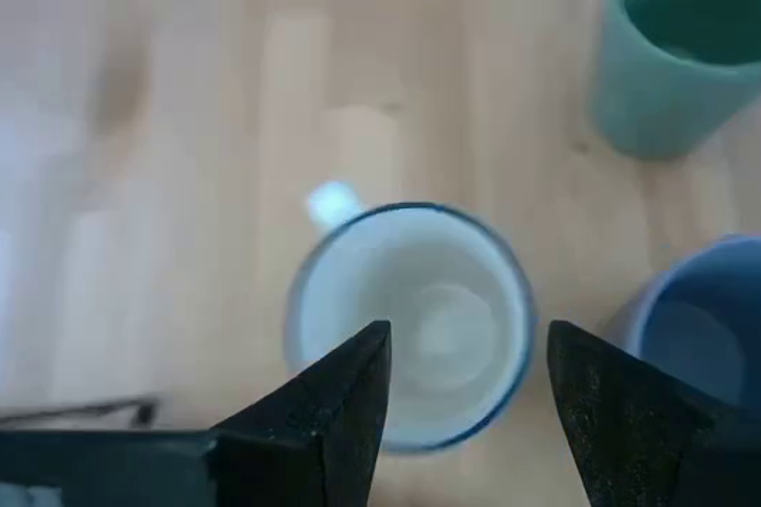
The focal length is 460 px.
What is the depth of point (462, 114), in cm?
29.9
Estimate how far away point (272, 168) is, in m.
0.315
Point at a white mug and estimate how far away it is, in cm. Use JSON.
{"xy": [410, 323], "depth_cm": 26.9}
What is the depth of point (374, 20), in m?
0.327
